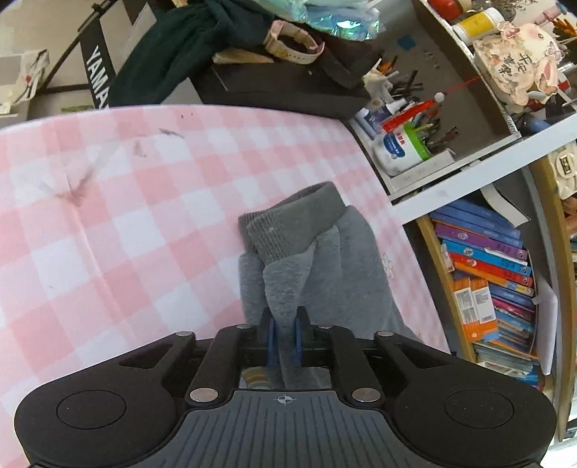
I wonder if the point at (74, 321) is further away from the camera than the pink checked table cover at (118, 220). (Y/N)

N

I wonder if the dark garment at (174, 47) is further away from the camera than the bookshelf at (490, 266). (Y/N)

N

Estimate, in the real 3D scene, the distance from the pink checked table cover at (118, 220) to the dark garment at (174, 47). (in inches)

I'd say 9.0 inches.

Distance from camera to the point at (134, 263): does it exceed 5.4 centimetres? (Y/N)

Y

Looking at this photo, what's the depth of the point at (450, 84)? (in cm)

That's 58.0 centimetres.

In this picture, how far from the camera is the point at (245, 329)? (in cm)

The camera is 10.1 centimetres from the point at (245, 329).

